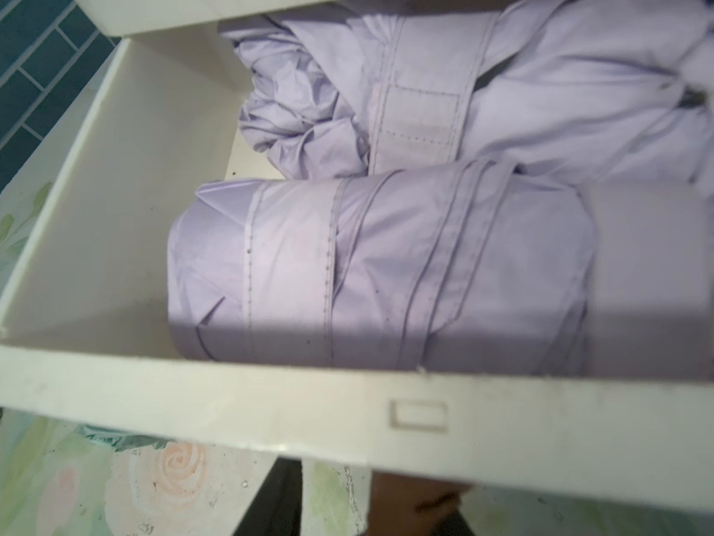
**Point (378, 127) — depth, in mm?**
106 mm

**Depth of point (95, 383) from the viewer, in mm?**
76 mm

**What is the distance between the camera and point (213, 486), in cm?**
18.5 cm

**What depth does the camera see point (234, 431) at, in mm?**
66 mm

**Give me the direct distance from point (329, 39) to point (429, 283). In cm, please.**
8.7 cm

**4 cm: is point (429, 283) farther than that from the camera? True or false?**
True

